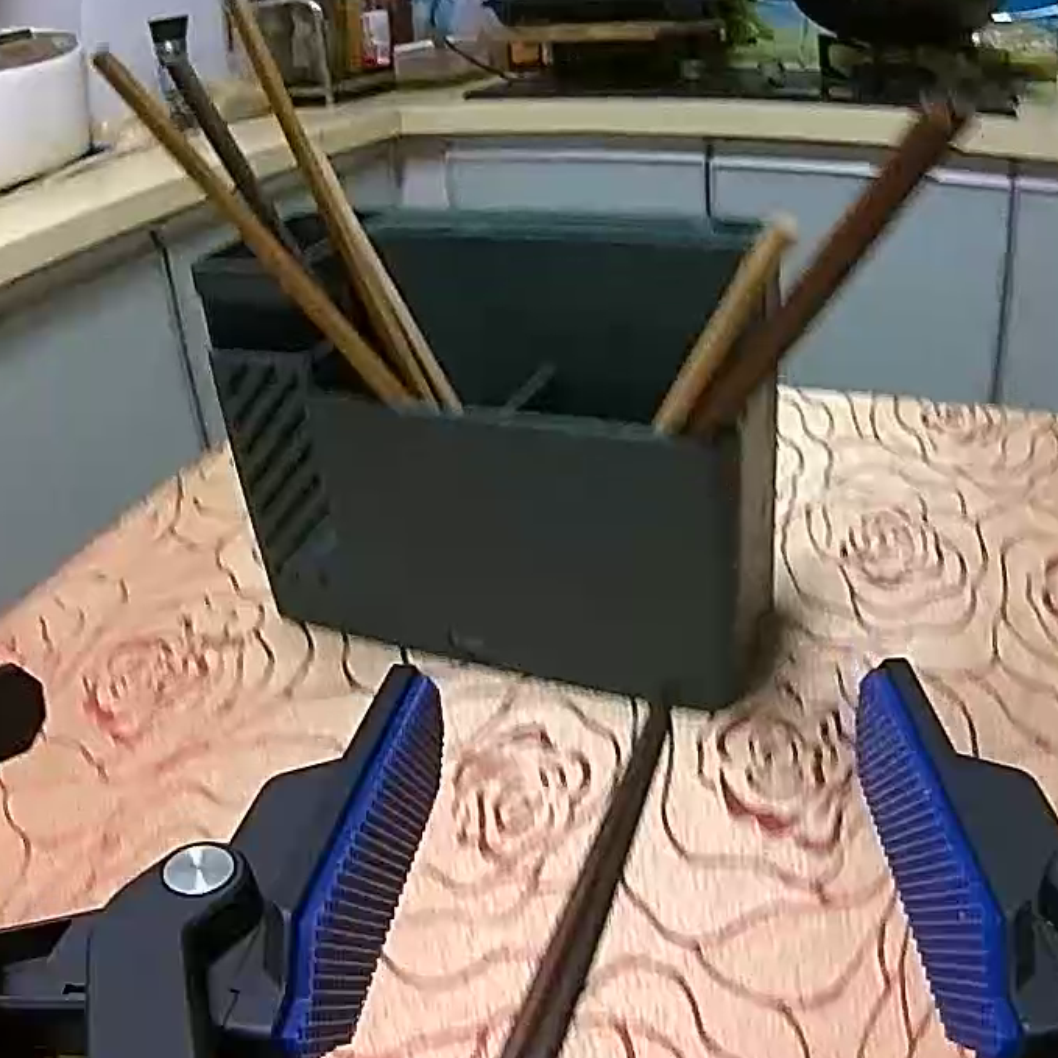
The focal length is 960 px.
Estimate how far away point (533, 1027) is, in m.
0.23
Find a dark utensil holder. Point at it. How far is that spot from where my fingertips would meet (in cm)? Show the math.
Where the fingertips would meet: at (658, 716), depth ≈ 12.9 cm
Dark utensil holder: at (532, 530), depth ≈ 32.8 cm
Forward = object depth - fingertip depth = 32.8 - 12.9 = 19.9 cm
Right of the fingertips ≈ -4.2 cm
Down from the fingertips ≈ -1.0 cm
Straight-line distance = √(forward² + right² + down²) = √(19.9² + (-4.2)² + (-1.0)²) = 20.4 cm
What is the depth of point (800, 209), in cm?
111.6
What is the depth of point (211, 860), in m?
0.07
